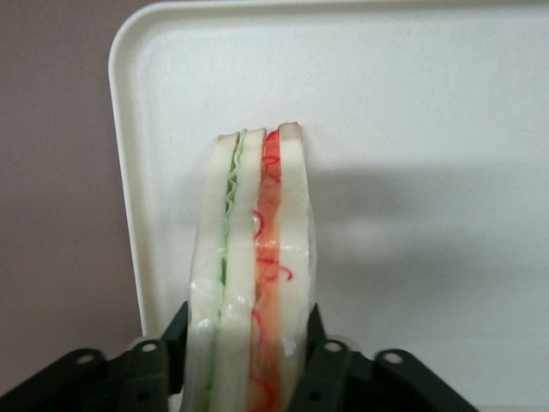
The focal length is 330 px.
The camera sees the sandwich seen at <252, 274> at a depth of 0.13 m.
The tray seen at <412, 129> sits 0.19 m from the camera.
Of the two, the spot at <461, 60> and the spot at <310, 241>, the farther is the spot at <461, 60>.
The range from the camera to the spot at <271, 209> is 0.15 m.
